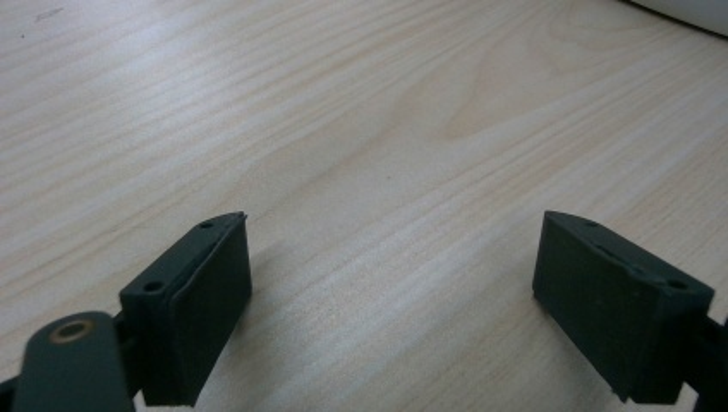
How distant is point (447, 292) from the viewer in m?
0.106

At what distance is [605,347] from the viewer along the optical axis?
0.232 ft

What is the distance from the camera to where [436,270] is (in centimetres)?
11.0

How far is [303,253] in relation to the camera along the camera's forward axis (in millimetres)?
112

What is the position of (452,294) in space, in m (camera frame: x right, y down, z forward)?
(0.025, 0.025, 0.106)

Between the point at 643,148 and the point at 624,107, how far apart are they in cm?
1.9

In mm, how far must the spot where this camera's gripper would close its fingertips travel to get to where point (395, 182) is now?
18

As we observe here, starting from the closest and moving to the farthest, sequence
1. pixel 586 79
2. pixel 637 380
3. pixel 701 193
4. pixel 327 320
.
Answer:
pixel 637 380, pixel 327 320, pixel 701 193, pixel 586 79

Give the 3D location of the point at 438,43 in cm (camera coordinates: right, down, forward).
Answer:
(3.1, -6.8, 15.6)

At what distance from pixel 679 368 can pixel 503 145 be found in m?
0.085

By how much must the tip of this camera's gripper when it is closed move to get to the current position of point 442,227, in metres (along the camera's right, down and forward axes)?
(0.015, -0.001, 0.003)

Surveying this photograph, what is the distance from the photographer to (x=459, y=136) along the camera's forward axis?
13.3 centimetres

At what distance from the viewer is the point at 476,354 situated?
0.099m

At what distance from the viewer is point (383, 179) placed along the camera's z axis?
124mm

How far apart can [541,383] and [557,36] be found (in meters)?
0.140

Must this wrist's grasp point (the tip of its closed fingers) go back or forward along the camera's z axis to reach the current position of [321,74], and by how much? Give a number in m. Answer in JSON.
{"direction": "forward", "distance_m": 0.033}

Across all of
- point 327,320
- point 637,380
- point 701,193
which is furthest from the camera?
point 701,193

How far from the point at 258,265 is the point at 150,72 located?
0.312ft

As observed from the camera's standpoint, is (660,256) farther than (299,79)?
No

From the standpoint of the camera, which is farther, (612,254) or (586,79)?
(586,79)

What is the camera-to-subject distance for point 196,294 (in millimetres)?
67

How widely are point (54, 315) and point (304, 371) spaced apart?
7.2 centimetres

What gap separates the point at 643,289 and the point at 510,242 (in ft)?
0.173

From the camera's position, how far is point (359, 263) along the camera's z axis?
4.34 inches

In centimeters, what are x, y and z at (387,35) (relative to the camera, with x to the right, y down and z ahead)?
(1.0, -7.3, 15.8)

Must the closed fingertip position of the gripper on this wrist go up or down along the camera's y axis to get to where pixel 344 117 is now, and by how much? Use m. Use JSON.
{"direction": "up", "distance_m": 0.040}

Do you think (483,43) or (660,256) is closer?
(660,256)
